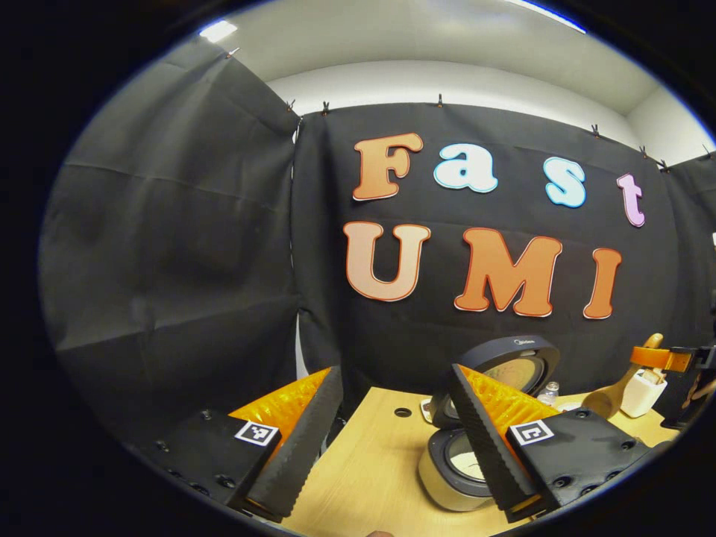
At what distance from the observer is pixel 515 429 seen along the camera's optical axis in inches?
2.21

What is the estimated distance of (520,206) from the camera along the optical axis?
25.87 inches

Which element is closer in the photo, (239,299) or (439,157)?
(239,299)

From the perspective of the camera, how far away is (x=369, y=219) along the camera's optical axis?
85.8 cm

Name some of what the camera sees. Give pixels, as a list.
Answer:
- rice cooker (452, 477)
- wooden spoon (603, 400)

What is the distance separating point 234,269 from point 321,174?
57.3cm

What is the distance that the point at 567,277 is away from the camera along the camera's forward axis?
59.1 centimetres

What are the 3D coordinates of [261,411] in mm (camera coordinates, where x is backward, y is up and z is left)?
(-92, -80, 51)

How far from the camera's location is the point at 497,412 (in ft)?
0.260

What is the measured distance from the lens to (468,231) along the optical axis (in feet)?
2.361

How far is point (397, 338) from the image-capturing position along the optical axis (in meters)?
0.839

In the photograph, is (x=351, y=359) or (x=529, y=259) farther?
(x=351, y=359)

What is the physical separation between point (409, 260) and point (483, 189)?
15.54 inches

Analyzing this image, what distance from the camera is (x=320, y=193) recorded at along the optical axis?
3.086 ft

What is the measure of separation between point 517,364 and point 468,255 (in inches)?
19.68

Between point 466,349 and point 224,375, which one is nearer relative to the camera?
point 224,375

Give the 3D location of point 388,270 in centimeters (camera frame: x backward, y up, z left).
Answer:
(-83.7, -0.8, -10.9)

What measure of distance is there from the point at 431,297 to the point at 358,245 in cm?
34.1
